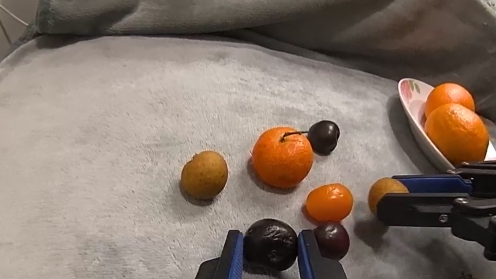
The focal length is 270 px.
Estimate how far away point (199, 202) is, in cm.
14.4
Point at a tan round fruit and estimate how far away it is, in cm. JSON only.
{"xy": [204, 174], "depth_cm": 13.4}
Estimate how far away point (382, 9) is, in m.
0.259
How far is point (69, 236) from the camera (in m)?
0.103
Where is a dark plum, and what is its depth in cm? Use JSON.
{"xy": [331, 239], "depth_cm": 13.6}
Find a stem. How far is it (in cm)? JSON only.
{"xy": [296, 133], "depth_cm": 15.0}
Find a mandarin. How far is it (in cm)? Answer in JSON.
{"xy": [283, 156], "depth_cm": 15.1}
